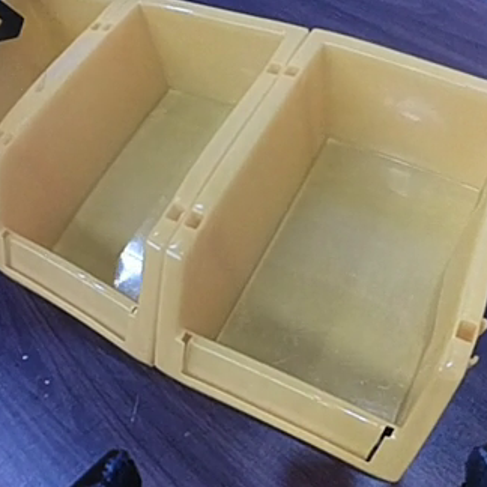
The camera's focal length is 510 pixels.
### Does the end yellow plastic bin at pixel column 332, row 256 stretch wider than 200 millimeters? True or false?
False

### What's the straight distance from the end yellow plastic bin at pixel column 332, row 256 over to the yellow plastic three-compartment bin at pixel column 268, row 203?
47 millimeters

